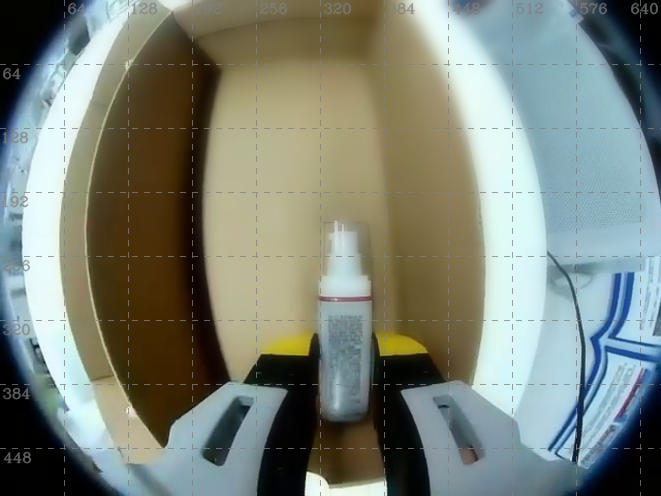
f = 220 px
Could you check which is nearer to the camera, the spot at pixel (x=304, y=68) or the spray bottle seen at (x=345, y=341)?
The spray bottle seen at (x=345, y=341).

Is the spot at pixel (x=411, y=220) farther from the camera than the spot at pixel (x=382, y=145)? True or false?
False.

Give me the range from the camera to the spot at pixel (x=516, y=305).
~17 cm.

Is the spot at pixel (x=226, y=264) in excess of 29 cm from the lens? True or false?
False.

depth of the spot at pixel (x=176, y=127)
~10 cm.

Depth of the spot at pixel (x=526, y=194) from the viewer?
~18 cm.

